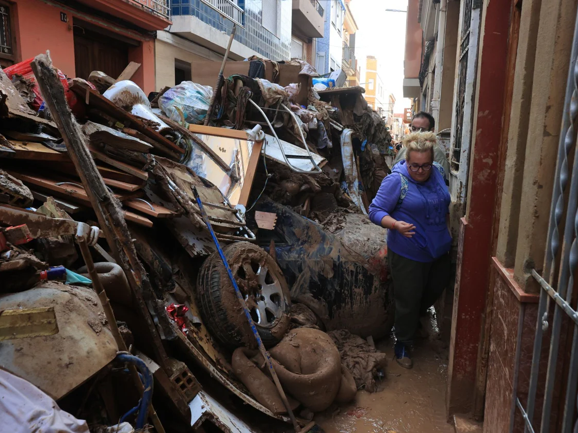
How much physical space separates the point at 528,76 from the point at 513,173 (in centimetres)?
40

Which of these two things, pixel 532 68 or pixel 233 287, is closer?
pixel 532 68

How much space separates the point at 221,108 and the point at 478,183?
3.85 meters

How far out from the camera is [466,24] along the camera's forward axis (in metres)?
4.07

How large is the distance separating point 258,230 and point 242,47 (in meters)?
13.1

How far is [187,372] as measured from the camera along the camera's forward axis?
2.28 meters

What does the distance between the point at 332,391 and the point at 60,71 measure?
4652 mm

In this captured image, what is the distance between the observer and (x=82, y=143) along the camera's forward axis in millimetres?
2268

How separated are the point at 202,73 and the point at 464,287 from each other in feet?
22.9

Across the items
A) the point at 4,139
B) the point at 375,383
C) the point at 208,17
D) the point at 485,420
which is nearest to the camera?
the point at 485,420

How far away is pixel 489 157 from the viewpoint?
2423 mm

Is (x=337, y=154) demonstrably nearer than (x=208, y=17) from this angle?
Yes

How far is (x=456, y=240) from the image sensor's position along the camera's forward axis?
11.4 ft

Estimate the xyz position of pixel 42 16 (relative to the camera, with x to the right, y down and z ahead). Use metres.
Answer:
(-4.97, -4.03, 8.14)

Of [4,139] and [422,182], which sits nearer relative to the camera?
[4,139]

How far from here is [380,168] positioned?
733cm

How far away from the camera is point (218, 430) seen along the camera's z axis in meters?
2.31

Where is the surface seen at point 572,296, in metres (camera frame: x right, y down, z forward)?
(0.85, 0.24, 1.20)

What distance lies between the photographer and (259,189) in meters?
4.60

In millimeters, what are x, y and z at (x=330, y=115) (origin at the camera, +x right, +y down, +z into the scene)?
(772, -1873, 7446)

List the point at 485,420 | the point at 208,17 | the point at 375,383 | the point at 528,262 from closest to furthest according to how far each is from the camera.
1. the point at 528,262
2. the point at 485,420
3. the point at 375,383
4. the point at 208,17

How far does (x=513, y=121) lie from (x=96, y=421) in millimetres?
2175

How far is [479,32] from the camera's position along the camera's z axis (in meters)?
2.72
